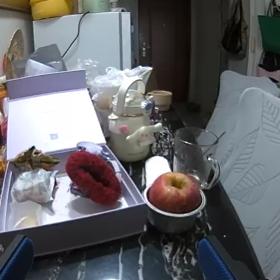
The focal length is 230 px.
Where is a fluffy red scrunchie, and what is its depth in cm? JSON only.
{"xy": [93, 177], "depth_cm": 38.6}
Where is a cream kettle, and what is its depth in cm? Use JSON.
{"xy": [132, 126], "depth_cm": 49.1}
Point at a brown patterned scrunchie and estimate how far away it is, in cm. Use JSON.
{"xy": [35, 158], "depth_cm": 41.0}
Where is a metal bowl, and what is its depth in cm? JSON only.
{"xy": [172, 221], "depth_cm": 31.9}
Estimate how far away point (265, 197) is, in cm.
41.6
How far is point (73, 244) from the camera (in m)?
0.324
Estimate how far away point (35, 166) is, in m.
0.414
